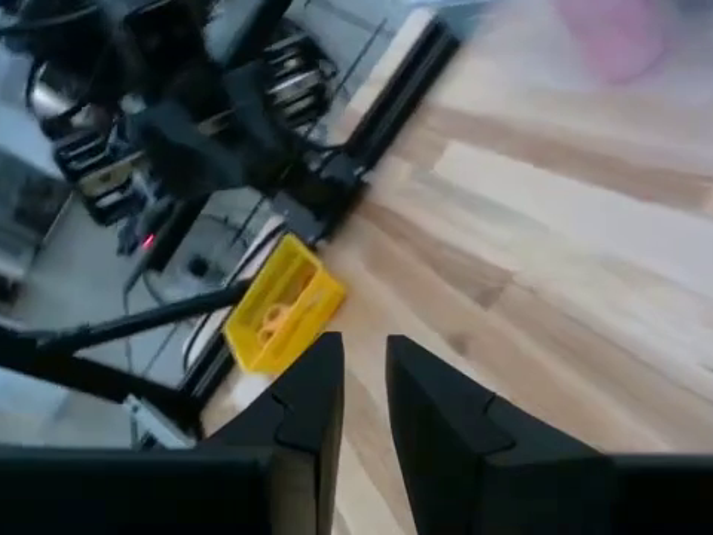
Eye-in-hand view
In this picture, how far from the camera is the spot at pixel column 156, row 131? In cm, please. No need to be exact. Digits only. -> 28
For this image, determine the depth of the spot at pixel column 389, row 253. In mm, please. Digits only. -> 544
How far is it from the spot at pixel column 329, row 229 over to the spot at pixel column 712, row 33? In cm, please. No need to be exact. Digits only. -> 42
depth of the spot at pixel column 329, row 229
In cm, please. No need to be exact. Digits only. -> 64
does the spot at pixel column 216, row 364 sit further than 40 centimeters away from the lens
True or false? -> True.
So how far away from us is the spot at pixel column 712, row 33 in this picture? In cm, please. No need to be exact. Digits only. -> 39
